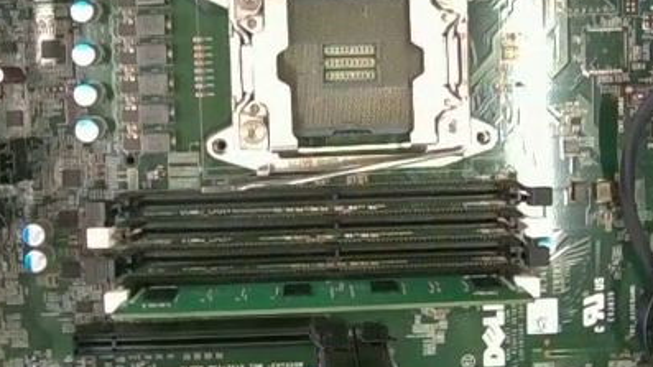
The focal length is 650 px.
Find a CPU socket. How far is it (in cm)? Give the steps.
Location: (349, 43)
Edge pixels: (231, 62), (468, 54)
Size in the image = √((468 − 231)² + (62 − 54)²) = 237 px
Real size ≈ 8.4 cm
Depth = focal length × real size ÷ size in the image = 650 × 8.4 ÷ 237 = 23.0 cm
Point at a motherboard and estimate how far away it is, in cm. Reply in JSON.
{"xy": [265, 73], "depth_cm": 22.6}
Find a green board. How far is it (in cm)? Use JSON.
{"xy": [597, 13], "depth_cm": 23.5}
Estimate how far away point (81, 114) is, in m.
0.234
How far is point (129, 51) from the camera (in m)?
0.232
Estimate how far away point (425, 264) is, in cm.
23.6
